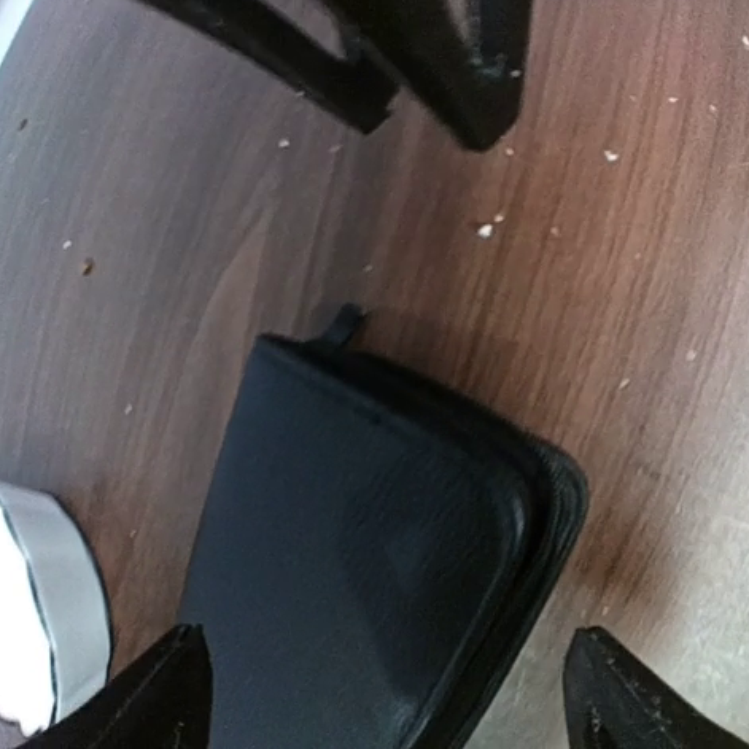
To center on the white scalloped bowl at (27,593), the arm must translate left.
The white scalloped bowl at (27,593) lies at roughly 18.0 cm from the camera.
